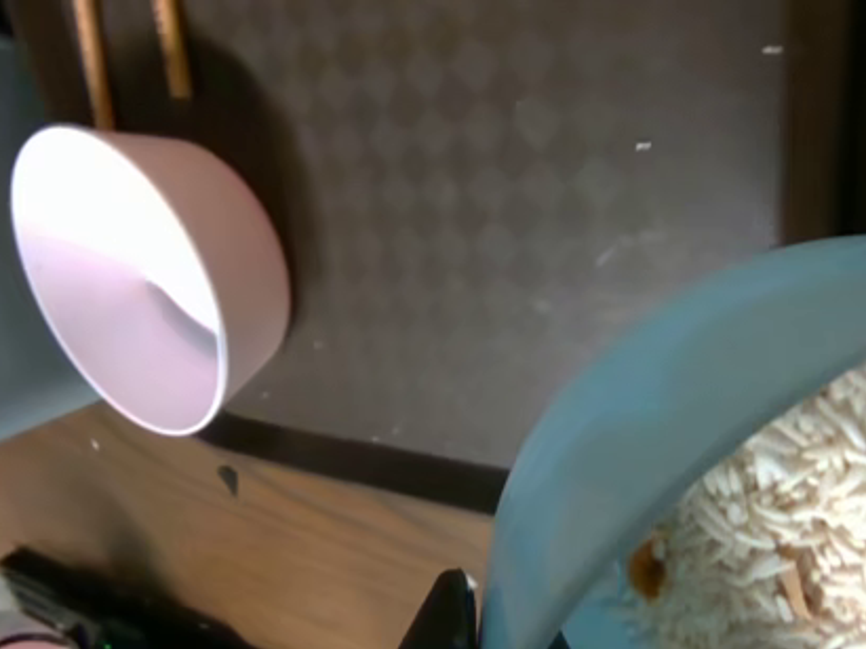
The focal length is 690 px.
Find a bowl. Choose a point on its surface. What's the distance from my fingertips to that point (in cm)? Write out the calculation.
Where the fingertips would meet: at (474, 627), depth ≈ 9.5 cm
Bowl: at (125, 270), depth ≈ 29.6 cm
Forward = object depth − fingertip depth = 29.6 − 9.5 = 20.1 cm
Right of the fingertips ≈ -15.3 cm
Down from the fingertips ≈ -8.1 cm
Distance = √(forward² + right² + down²) = √(20.1² + (-15.3)² + (-8.1)²) = 26.5 cm
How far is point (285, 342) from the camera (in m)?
0.29
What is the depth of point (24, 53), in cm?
29.4
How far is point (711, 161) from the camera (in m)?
0.17
